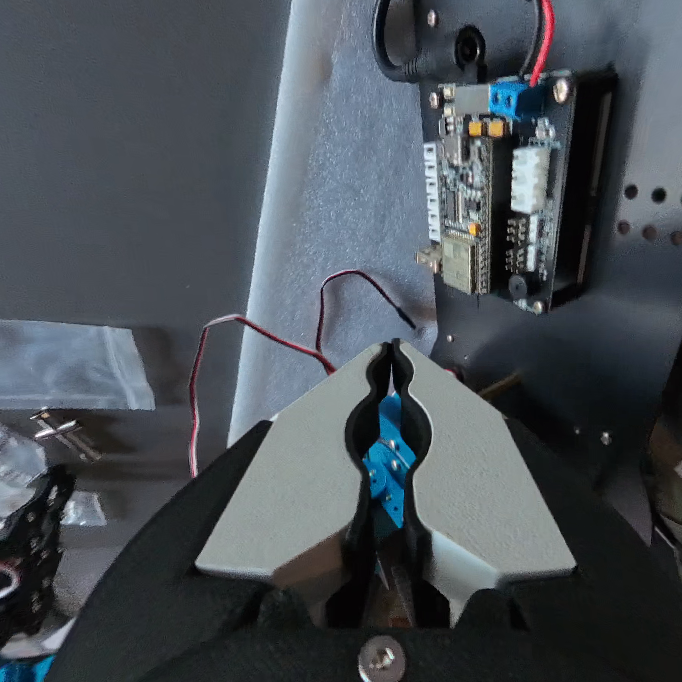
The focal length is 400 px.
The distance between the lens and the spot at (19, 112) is 190 millimetres.
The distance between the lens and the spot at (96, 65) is 182 millimetres.
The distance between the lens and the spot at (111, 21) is 176 millimetres.
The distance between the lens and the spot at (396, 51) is 178 millimetres.
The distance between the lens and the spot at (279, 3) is 172 millimetres.
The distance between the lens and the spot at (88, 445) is 284 millimetres.
